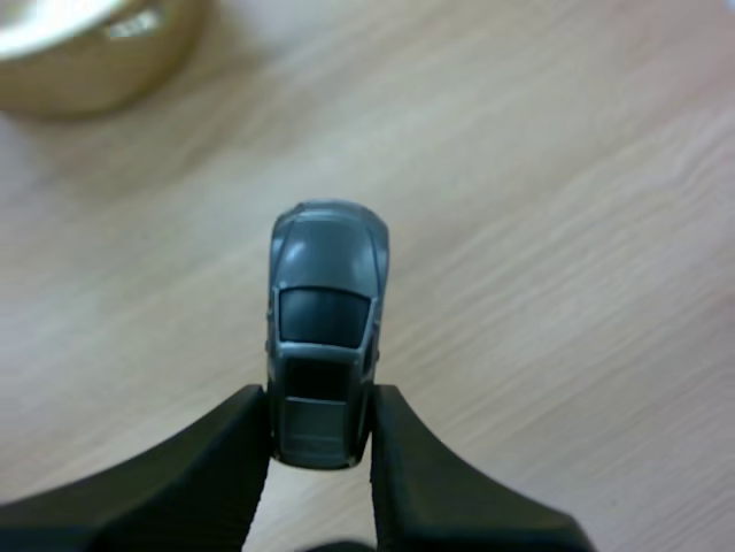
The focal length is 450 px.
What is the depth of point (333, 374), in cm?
9.9
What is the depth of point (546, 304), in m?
0.186
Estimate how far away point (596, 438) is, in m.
0.180
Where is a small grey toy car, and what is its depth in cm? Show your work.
Location: (324, 328)
Edge pixels: (267, 331), (378, 337)
Size in the image = sqrt((378 - 267)**2 + (337 - 331)**2) = 111 px
True size ~ 2.4 cm
Distance = focal length * true size / size in the image = 450 * 2.4 / 111 = 9.7 cm
